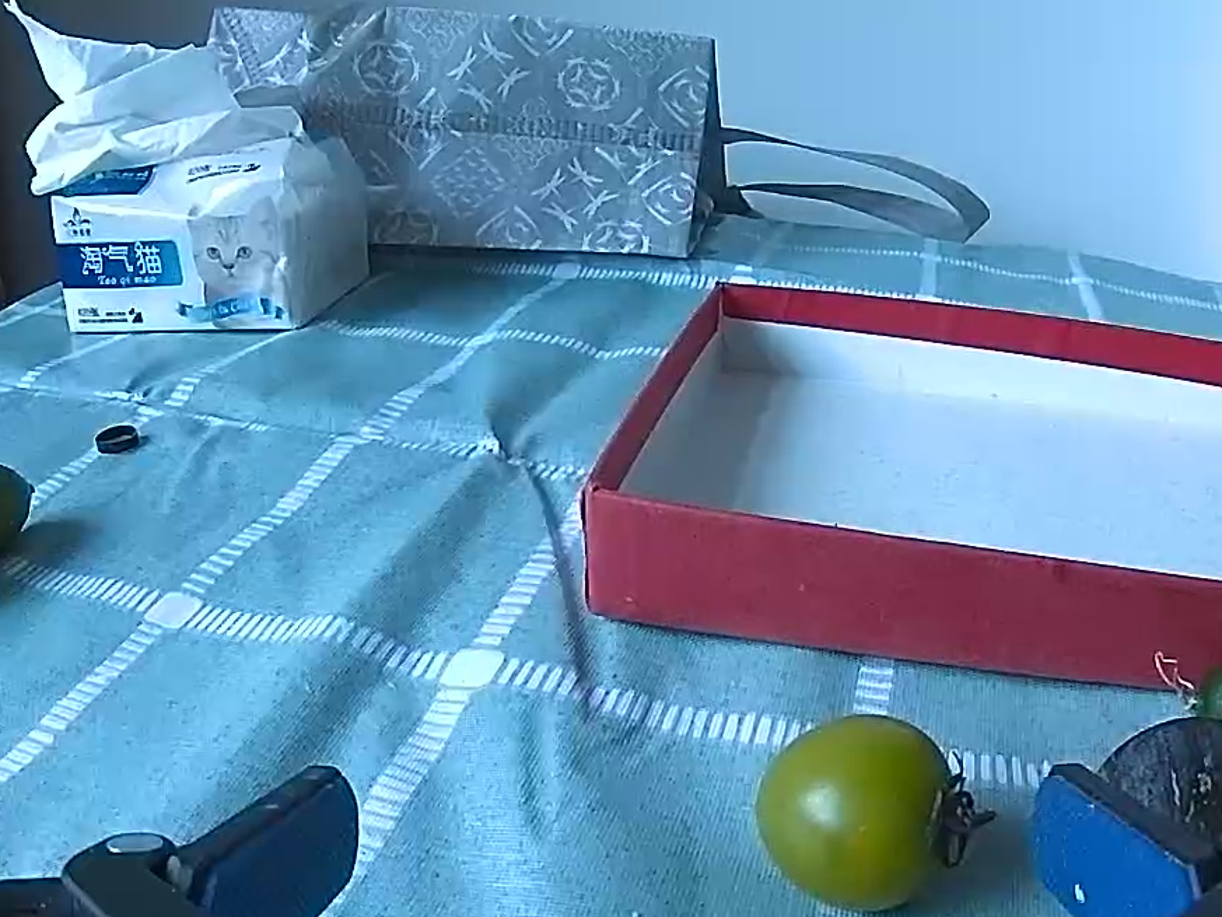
<question>If a detector's box slid from the tissue pack at pixel [207, 242] onto the green tomato at pixel [854, 812] by mistake, did it slide left or right?</question>
<answer>right</answer>
<question>If the arm carries something sideways from the green tomato at pixel [854, 812] to the tissue pack at pixel [207, 242], which direction does it move across the picture, left or right?</question>
<answer>left</answer>
<question>If I tell someone to run a cable straight from the camera to one object, which needs less cable, the green tomato at pixel [854, 812] or the tissue pack at pixel [207, 242]?</question>
<answer>the green tomato</answer>
<question>In a coordinate system for this image where y increases upward, would the tissue pack at pixel [207, 242] get a lower y value than the green tomato at pixel [854, 812]?</question>
<answer>no</answer>
